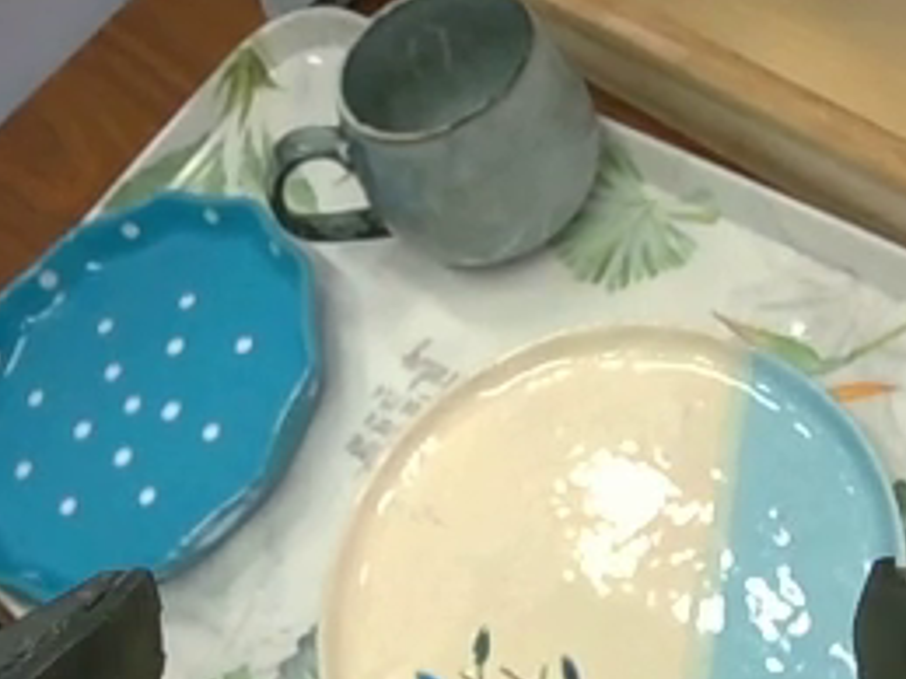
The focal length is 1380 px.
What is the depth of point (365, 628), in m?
0.502
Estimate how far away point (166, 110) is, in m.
0.706
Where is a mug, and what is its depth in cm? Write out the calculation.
Pixel: (470, 120)
Edges: (342, 103), (601, 147)
Span in the image = sqrt((601 - 342)^2 + (147 - 103)^2) = 263 px
Actual span: about 10.1 cm
Distance from the camera = focal length * actual span / span in the image = 1380 * 10.1 / 263 = 53.0 cm
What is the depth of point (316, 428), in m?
0.562
